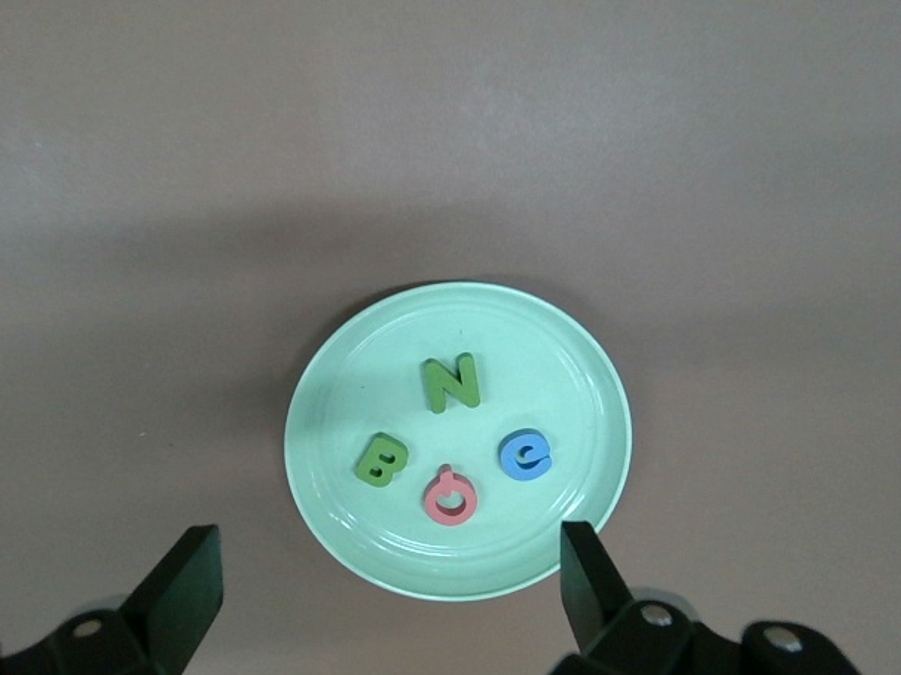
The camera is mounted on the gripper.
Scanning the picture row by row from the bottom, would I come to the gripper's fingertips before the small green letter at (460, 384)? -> yes
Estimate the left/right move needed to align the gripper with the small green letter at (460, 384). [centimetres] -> right by 3.1
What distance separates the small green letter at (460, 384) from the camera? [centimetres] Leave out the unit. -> 33.4
